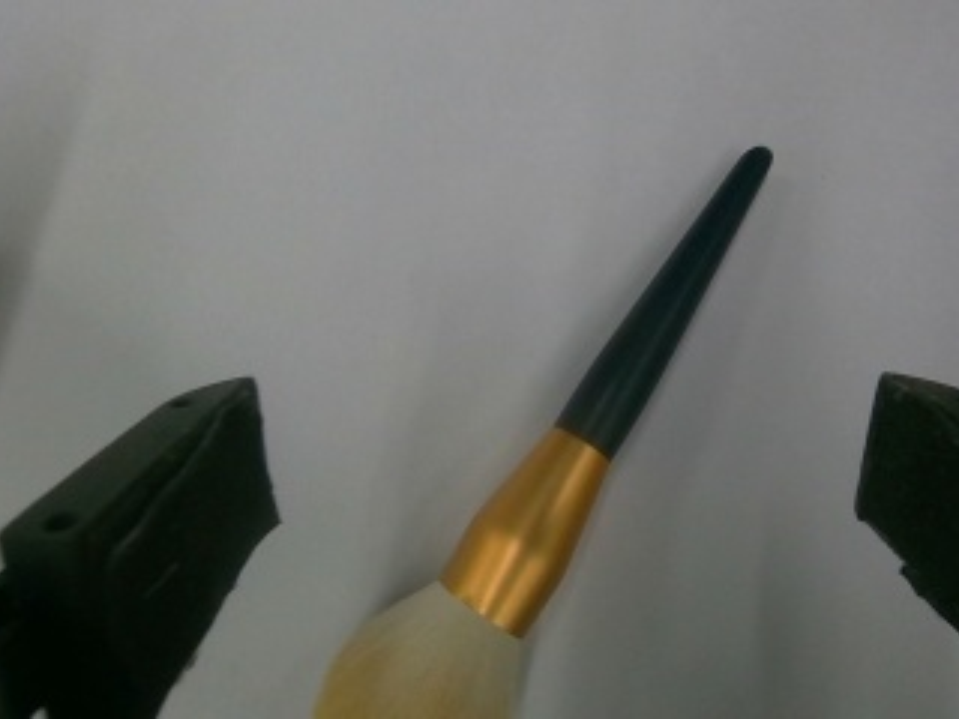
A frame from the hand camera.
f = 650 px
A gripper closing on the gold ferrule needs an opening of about 0.023 m.
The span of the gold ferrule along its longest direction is 0.044 m.
